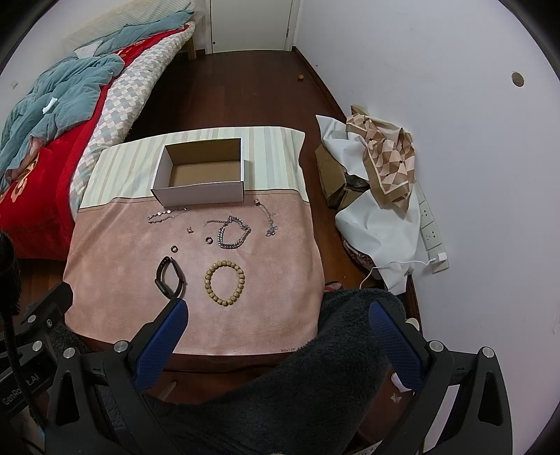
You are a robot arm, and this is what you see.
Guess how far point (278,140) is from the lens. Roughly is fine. Somewhere near 52 cm.
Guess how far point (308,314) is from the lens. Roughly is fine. Somewhere near 37 cm.
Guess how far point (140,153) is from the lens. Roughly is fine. Somewhere near 47 cm.
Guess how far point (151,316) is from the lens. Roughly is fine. Somewhere near 33 cm.
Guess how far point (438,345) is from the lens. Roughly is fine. Somewhere near 6 cm.
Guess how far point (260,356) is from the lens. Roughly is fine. Somewhere near 33 cm.
